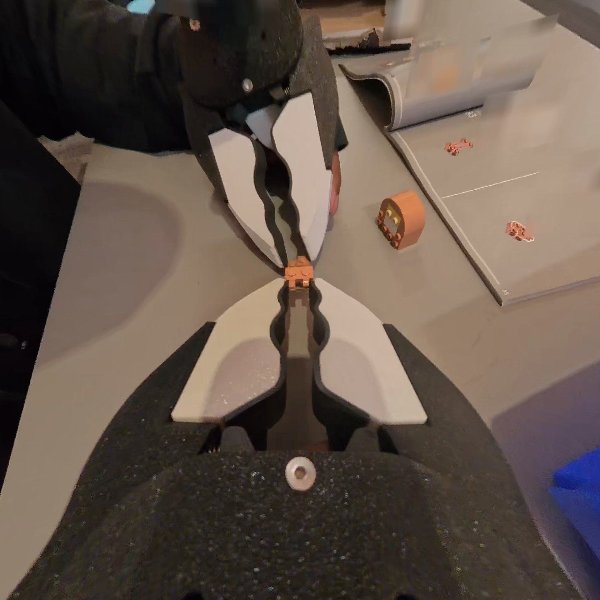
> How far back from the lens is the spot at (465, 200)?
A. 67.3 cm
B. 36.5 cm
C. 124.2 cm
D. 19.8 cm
D
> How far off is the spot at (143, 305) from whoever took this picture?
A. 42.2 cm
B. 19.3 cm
B
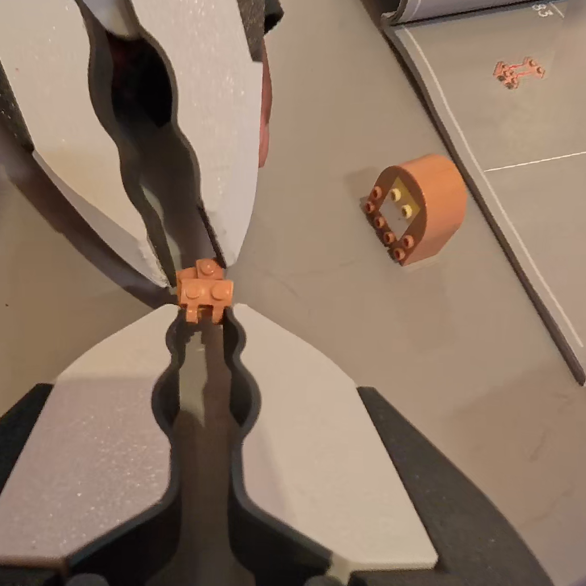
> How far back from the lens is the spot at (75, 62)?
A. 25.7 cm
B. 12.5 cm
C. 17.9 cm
B
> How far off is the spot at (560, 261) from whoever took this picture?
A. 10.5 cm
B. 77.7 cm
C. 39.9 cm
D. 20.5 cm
D
